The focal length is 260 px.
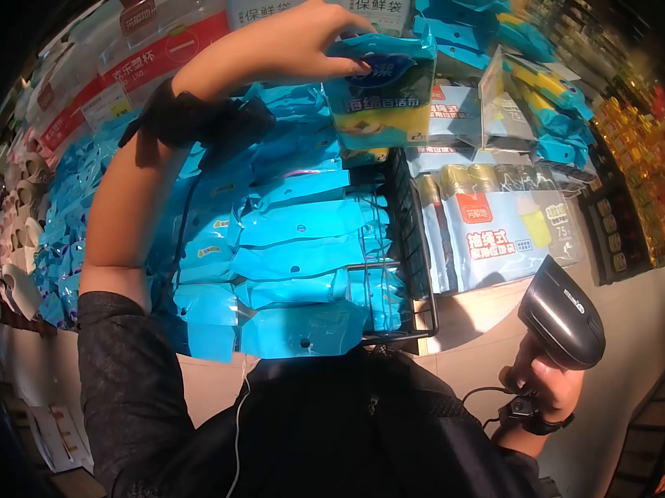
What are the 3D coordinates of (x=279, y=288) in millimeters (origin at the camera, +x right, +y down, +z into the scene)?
(-53, 39, 250)

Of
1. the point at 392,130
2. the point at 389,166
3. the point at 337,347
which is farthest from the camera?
the point at 389,166

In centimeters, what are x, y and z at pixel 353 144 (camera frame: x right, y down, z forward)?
(2.4, -13.0, 29.5)

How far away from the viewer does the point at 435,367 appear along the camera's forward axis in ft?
4.164

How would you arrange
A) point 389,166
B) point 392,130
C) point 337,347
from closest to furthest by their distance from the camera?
point 337,347 → point 392,130 → point 389,166

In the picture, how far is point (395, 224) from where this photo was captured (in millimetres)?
439

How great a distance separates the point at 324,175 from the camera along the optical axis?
0.895 feet

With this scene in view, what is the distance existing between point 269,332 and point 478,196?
27.9 cm

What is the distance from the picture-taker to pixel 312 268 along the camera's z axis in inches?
9.61

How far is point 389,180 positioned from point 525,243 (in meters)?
0.278

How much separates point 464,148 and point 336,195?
207 mm

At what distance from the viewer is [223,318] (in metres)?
0.241

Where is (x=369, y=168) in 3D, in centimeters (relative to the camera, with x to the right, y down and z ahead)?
(7.1, -16.2, 49.3)

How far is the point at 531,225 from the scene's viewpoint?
9.54 inches

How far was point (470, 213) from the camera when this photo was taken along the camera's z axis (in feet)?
0.841

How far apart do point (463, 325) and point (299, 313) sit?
285 mm

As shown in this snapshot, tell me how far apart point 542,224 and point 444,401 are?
0.255 metres

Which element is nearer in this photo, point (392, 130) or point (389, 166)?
point (392, 130)

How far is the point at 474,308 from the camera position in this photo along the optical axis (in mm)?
374

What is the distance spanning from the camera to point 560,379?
0.126 meters

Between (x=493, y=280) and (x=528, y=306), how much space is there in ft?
0.379

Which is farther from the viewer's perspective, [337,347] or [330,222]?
[330,222]
